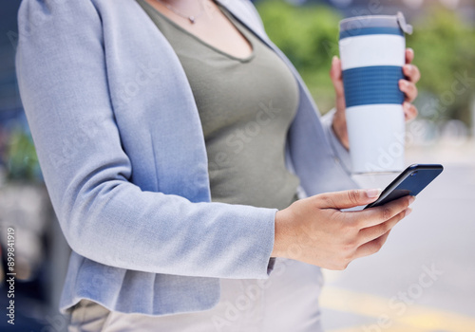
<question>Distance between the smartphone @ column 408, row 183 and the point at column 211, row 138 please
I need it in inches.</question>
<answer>Approximately 9.9 in.</answer>
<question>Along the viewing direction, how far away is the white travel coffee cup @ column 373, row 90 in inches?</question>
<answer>Looks like 40.1 in.</answer>
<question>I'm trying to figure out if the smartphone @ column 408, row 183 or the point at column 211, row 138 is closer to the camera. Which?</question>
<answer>That's the smartphone @ column 408, row 183.</answer>
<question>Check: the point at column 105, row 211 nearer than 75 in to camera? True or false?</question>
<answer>True.</answer>
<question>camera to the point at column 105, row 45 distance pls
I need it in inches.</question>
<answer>That's 35.1 in.</answer>
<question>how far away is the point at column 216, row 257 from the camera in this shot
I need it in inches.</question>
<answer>Around 32.9 in.</answer>
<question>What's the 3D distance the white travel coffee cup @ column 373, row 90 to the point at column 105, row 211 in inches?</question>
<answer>Around 15.2 in.</answer>
